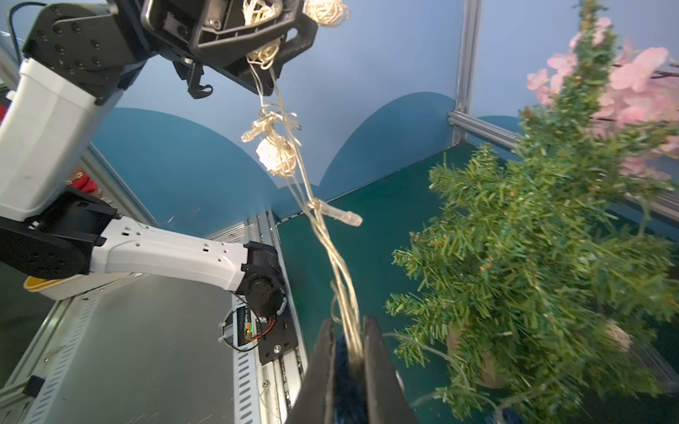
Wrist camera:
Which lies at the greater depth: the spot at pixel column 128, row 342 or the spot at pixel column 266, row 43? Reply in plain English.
The spot at pixel column 128, row 342 is farther.
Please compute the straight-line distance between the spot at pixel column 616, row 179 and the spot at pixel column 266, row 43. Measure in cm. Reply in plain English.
Somewhere around 28.0 cm.
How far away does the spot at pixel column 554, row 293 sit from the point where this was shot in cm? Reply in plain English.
Roughly 19.5 cm from the viewpoint.
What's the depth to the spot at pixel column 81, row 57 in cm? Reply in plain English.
19.9 cm from the camera.
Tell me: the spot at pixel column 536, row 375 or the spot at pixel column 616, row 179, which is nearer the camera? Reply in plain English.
The nearer one is the spot at pixel column 616, row 179.
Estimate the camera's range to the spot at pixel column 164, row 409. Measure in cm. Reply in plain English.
Roughly 44.1 cm.
